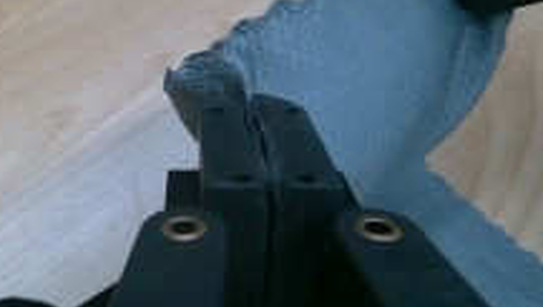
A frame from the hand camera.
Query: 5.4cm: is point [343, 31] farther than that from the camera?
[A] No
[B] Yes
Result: [B] Yes
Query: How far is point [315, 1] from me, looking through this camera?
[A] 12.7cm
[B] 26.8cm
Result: [A] 12.7cm
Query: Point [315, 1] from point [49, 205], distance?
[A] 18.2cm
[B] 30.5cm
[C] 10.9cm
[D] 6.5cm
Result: [C] 10.9cm
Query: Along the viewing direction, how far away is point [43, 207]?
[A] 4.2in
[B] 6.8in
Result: [B] 6.8in
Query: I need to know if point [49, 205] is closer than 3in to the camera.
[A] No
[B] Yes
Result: [A] No
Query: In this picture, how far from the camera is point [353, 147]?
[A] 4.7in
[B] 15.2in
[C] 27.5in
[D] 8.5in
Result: [A] 4.7in
